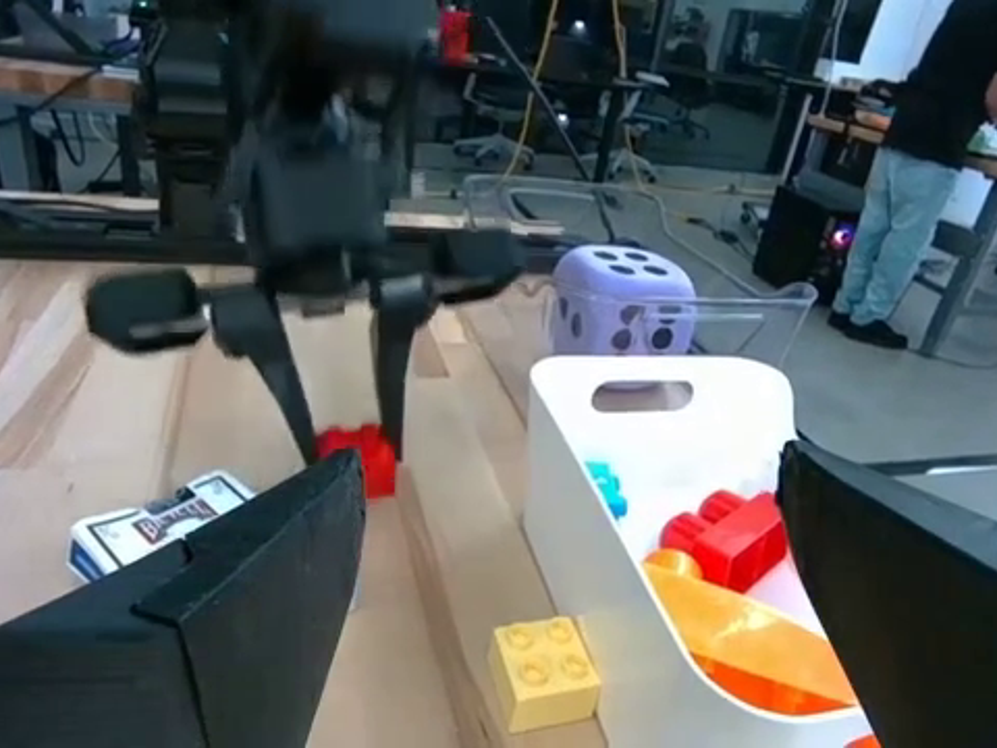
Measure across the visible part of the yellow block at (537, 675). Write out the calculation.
True span ≈ 3.9 cm
Edges: (490, 683), (594, 666)
Span in the image = sqrt((594 - 490)^2 + (683 - 666)^2) = 105 px
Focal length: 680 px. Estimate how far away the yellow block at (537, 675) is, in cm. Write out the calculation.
Depth = focal length * true span / span in the image = 680 * 3.9 / 105 = 25.3 cm
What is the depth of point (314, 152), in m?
0.26
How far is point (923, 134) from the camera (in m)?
2.51
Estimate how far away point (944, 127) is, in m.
2.47
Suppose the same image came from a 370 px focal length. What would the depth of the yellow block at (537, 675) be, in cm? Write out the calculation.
Depth = focal length * true span / span in the image = 370 * 3.9 / 105 = 13.7 cm
